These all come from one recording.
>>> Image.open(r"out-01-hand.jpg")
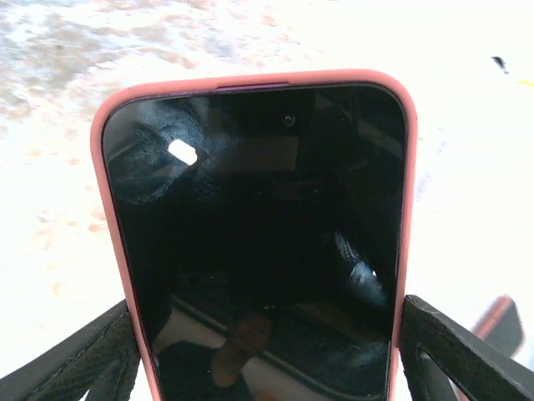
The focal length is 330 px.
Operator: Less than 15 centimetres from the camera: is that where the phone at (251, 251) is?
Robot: yes
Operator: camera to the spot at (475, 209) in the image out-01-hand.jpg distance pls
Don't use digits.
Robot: forty-one centimetres
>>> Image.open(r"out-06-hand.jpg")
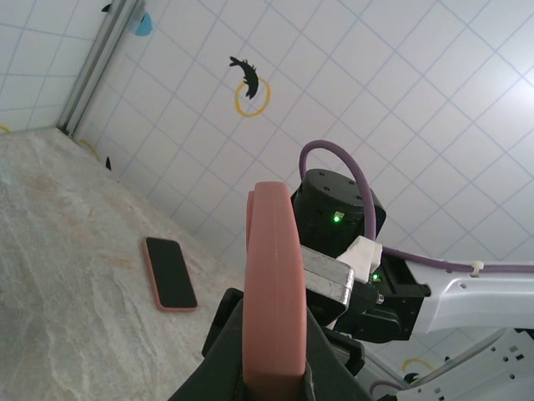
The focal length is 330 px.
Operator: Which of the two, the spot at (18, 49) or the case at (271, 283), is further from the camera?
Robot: the spot at (18, 49)
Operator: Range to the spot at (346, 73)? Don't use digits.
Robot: sixty centimetres
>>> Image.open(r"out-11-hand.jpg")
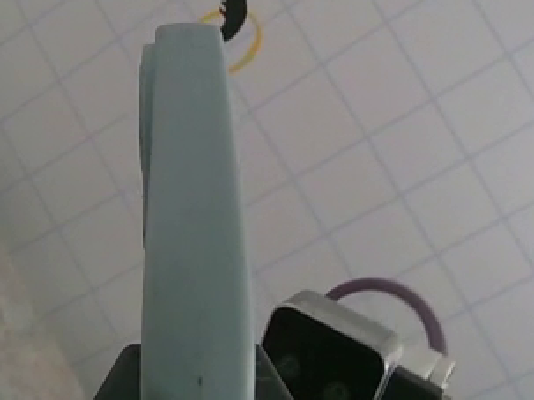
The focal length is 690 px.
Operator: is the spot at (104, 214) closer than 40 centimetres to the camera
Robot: no
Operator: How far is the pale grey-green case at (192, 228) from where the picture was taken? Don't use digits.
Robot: eight centimetres
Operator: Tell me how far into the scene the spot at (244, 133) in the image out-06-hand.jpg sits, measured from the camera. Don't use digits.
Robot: sixty-seven centimetres
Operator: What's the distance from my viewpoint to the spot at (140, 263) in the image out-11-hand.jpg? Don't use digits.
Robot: seventy-five centimetres
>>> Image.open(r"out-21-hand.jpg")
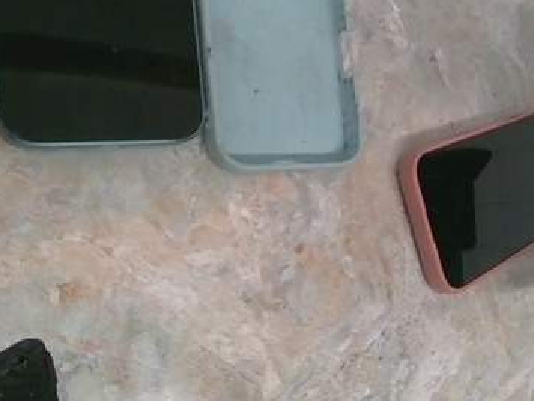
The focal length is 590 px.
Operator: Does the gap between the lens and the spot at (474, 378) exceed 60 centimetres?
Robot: no
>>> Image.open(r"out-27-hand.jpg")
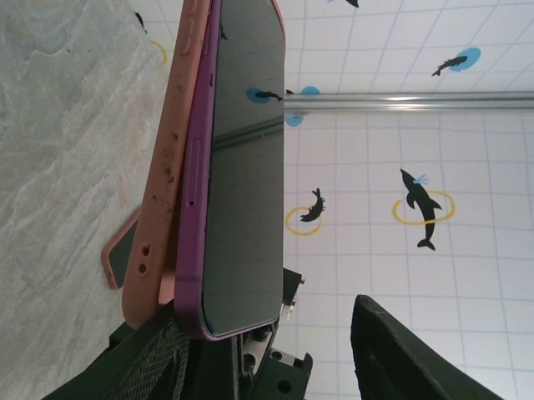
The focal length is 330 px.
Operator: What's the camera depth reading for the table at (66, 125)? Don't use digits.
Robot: thirty-nine centimetres
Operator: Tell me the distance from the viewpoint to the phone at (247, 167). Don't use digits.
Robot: eleven centimetres
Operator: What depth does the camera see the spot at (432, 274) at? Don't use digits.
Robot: sixty-nine centimetres
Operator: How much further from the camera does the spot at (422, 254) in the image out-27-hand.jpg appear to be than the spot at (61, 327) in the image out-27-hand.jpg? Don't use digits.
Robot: thirty-two centimetres
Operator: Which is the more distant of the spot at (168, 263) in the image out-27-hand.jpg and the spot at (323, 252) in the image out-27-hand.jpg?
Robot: the spot at (323, 252) in the image out-27-hand.jpg
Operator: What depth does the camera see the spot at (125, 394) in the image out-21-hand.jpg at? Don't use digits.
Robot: twenty-one centimetres
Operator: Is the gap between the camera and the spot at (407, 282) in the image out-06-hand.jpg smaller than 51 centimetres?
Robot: yes
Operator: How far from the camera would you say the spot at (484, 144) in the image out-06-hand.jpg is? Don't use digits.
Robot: sixty centimetres
